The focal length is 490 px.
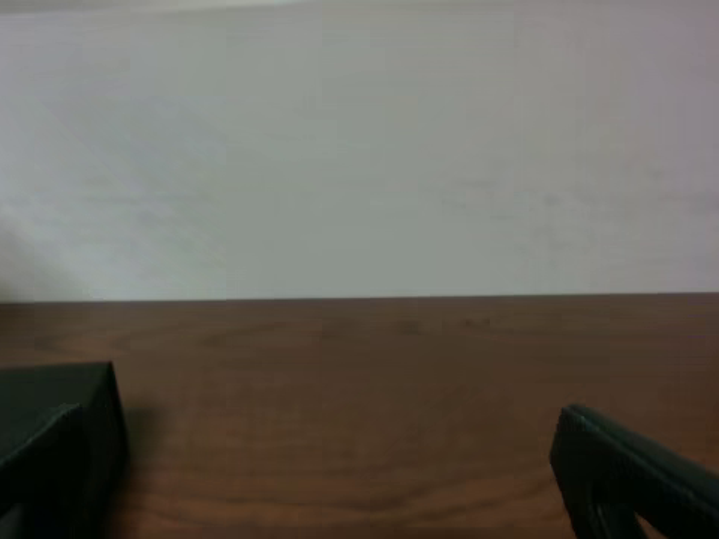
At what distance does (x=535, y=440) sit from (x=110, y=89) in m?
0.562

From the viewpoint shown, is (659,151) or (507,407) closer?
(507,407)

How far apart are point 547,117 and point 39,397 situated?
569mm

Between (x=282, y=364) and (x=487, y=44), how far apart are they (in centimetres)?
41.0

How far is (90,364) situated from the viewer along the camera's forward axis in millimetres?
347

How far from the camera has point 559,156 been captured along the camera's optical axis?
593 millimetres

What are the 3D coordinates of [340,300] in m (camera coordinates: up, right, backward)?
(-0.041, -0.026, -0.646)

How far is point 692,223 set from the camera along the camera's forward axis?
2.089ft

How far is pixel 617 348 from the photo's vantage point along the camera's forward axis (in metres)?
0.547

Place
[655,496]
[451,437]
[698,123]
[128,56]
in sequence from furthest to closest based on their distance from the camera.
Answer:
[698,123] > [128,56] > [451,437] > [655,496]

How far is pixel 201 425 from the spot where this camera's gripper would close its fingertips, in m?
0.357

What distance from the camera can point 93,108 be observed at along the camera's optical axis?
53.4cm

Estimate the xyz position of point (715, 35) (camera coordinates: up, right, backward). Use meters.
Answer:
(0.252, 0.380, -0.552)

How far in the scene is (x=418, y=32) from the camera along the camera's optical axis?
0.529 m

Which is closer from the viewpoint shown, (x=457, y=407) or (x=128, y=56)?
(x=457, y=407)

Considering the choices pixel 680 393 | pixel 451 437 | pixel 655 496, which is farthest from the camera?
pixel 680 393

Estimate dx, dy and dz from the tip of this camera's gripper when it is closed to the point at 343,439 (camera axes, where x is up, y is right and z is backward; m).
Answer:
(-0.106, -0.005, -0.308)

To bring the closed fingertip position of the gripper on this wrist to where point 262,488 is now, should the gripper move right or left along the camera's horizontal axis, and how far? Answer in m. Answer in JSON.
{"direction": "left", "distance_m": 0.063}

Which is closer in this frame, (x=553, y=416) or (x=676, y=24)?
(x=553, y=416)

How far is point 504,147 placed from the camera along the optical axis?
22.99 inches

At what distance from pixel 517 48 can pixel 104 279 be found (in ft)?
1.883

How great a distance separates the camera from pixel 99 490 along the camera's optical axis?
31.7cm

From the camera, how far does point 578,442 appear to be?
0.298 ft

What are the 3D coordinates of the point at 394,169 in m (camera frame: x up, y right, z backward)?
(0.119, 0.041, -0.586)

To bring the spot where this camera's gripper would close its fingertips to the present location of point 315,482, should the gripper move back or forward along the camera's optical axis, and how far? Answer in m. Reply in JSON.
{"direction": "forward", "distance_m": 0.265}

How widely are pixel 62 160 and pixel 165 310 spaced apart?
0.220 m

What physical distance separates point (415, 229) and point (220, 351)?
0.912ft
